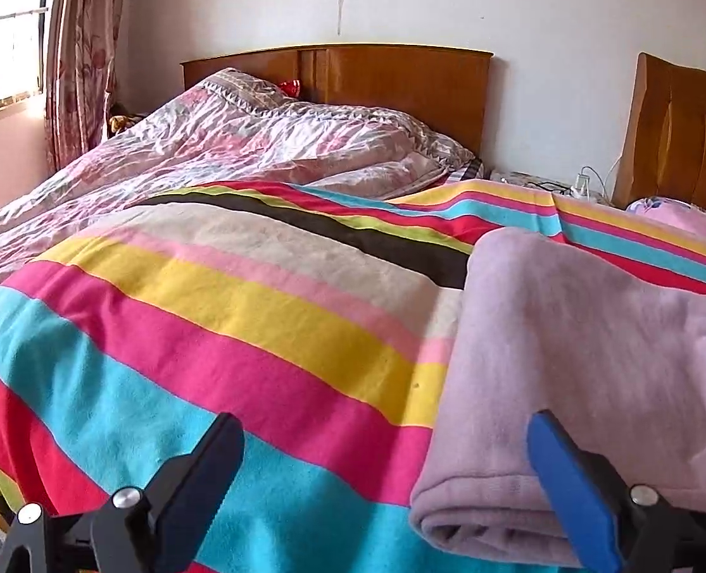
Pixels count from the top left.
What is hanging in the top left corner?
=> A patterned curtain
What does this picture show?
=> A bedroom with wooden headboards, colorful striped bedding and a folded light purple blanket, seen between two gripper fingers.
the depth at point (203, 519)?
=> 8.1 centimeters.
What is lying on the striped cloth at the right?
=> A folded light purple blanket
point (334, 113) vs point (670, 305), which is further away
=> Point (334, 113).
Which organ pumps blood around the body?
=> The heart
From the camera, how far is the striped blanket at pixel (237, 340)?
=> 20.4 centimeters.
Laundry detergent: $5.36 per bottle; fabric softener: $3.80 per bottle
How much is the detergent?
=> The laundry detergent costs $5.36 per bottle.
